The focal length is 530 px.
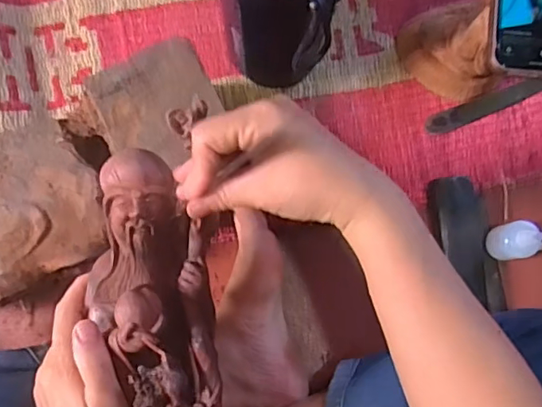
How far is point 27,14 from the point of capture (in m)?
0.572

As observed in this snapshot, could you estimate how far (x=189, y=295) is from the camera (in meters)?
0.374

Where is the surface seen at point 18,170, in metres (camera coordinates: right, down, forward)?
(-0.206, -0.023, 0.454)

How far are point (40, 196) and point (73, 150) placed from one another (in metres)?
0.047

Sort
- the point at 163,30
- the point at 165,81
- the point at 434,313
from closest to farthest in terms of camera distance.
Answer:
1. the point at 434,313
2. the point at 165,81
3. the point at 163,30

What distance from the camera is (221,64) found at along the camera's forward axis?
57.5 cm

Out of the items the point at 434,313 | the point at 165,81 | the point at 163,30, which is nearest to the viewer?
the point at 434,313

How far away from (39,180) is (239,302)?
0.194m

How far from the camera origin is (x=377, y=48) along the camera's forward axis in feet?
1.895

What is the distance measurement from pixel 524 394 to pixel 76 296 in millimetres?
303

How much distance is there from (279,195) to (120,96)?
0.210m

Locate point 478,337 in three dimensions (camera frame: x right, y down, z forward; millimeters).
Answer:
(125, 81, 304)

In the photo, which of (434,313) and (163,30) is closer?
(434,313)

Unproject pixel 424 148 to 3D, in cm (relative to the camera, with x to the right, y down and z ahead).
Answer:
(16.3, -5.4, 56.4)

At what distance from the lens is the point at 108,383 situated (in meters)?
0.347

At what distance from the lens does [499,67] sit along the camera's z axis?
0.391 meters

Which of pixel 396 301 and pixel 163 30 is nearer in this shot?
pixel 396 301

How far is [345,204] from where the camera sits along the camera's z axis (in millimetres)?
317

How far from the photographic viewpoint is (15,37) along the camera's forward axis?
0.558 meters

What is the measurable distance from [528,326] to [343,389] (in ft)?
0.526

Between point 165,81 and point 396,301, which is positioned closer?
point 396,301

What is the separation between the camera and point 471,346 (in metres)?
0.300

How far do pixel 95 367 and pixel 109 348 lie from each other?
0.015 meters
